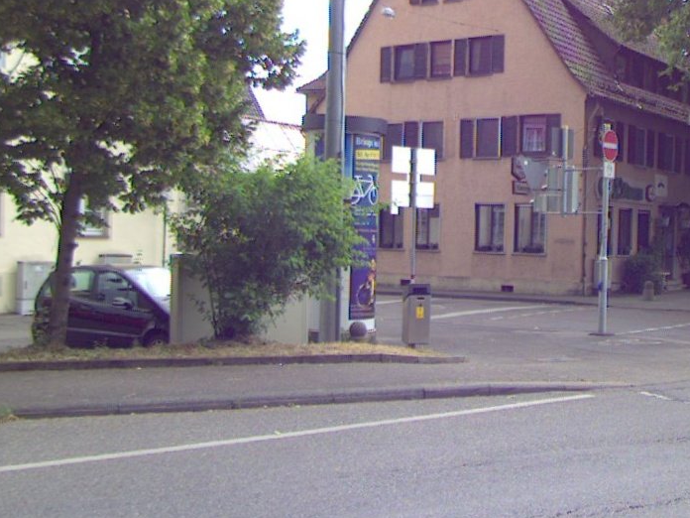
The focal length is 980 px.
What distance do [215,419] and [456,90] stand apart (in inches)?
1089

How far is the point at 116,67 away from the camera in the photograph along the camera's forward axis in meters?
10.5

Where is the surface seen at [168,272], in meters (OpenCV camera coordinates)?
(-2.41, 0.18, 14.07)

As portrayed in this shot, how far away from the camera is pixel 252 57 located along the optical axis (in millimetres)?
11927

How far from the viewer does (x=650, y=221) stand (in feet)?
119

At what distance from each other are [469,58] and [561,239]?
754 cm

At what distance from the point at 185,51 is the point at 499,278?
970 inches

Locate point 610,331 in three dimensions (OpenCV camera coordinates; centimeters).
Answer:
(493, 130, 1770)

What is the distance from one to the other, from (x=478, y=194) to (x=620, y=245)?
5448 millimetres

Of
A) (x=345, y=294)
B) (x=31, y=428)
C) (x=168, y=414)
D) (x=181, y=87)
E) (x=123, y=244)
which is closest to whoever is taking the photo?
(x=31, y=428)

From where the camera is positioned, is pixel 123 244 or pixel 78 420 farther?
pixel 123 244

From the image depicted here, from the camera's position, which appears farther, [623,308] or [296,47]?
[623,308]

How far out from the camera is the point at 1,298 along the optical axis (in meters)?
24.1

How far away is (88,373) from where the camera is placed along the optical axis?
9851 millimetres

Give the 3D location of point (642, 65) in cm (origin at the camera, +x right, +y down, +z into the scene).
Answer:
(1234, -770, 3917)

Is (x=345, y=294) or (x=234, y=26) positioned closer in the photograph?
(x=234, y=26)

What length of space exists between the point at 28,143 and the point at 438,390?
607 centimetres

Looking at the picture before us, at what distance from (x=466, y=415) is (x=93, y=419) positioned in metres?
3.16

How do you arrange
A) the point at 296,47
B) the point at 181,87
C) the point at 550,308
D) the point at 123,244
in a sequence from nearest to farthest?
the point at 181,87, the point at 296,47, the point at 550,308, the point at 123,244

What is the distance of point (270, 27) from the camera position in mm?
12082

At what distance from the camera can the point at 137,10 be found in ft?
34.8

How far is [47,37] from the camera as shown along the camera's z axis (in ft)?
40.0

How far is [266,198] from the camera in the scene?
12.0 metres
